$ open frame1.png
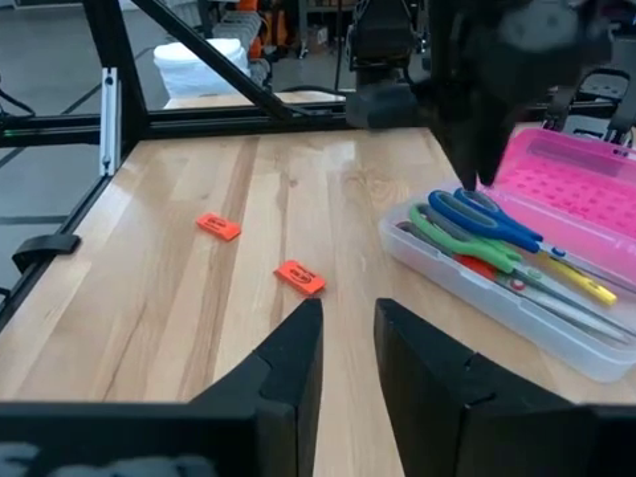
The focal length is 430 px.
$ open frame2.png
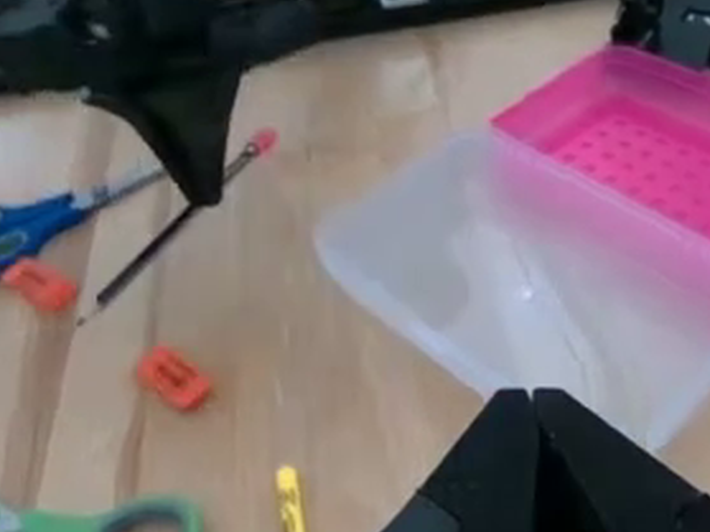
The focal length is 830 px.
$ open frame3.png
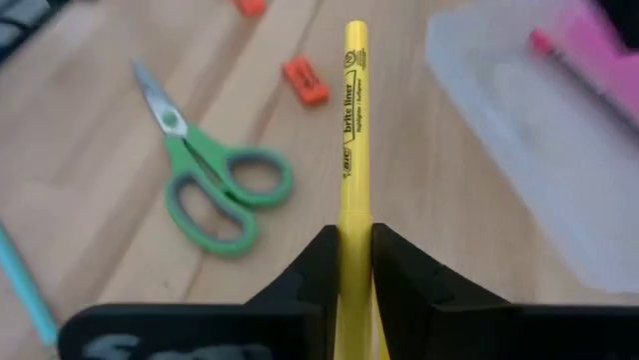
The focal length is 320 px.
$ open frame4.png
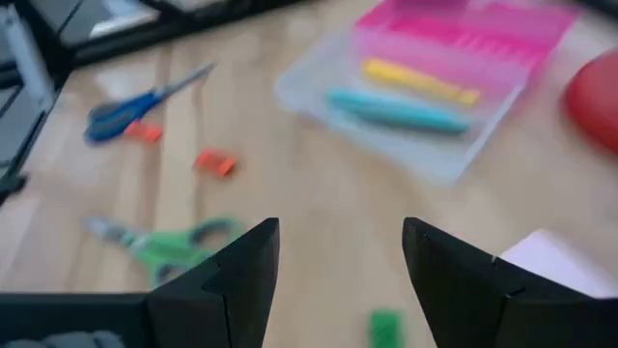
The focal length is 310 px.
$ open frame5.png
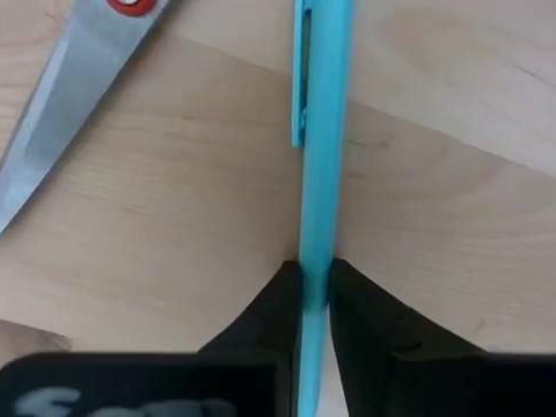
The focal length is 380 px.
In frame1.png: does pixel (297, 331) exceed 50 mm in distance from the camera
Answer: yes
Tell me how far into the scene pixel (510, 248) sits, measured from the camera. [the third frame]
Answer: 189 mm, roughly.
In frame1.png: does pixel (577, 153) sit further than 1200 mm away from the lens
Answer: no
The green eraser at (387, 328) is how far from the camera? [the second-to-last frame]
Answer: Roughly 193 mm from the viewpoint.
